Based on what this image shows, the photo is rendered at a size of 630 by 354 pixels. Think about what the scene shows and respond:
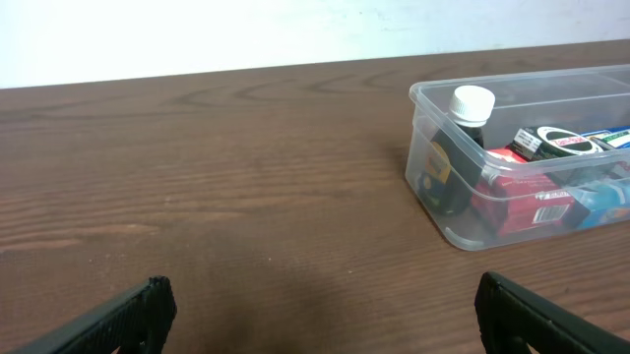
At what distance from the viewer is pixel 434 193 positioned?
0.280 meters

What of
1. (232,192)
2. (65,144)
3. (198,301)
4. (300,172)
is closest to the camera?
(198,301)

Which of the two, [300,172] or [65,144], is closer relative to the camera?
[300,172]

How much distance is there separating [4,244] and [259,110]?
295 mm

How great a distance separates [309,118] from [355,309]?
0.269 m

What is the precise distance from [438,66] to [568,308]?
1.536 feet

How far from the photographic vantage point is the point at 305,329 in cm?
21.4

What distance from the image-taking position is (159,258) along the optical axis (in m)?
0.256

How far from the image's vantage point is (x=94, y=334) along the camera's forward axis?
6.4cm

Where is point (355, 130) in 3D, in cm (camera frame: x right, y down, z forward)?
(5.0, -6.1, 41.0)

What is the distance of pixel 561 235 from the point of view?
28.3 cm

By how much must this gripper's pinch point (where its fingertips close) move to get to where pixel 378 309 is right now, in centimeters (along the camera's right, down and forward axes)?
(4.5, 6.0, 13.2)

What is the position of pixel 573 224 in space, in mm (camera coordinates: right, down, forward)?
(224, 41, 276)

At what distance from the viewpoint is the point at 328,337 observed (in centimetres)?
21.1

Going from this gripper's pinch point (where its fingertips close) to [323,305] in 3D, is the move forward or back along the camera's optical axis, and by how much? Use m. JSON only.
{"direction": "forward", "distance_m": 0.133}

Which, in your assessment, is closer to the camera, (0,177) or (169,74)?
(0,177)

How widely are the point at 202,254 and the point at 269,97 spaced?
283 millimetres

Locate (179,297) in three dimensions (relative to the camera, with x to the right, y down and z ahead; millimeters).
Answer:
(-100, 87, 231)

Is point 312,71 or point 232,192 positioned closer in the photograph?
point 232,192

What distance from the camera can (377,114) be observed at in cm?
44.3

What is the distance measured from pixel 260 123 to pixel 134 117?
17.1 cm

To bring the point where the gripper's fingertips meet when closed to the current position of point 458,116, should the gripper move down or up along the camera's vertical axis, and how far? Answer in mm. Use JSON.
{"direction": "up", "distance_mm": 80}

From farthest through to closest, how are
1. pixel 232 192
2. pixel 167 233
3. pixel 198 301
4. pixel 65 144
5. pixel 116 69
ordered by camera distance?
pixel 116 69 > pixel 65 144 > pixel 232 192 > pixel 167 233 > pixel 198 301

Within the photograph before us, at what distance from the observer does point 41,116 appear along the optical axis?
0.423 metres

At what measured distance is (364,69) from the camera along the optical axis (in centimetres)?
56.7

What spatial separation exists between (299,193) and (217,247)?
9.5 centimetres

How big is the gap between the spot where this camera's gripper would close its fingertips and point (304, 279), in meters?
0.156
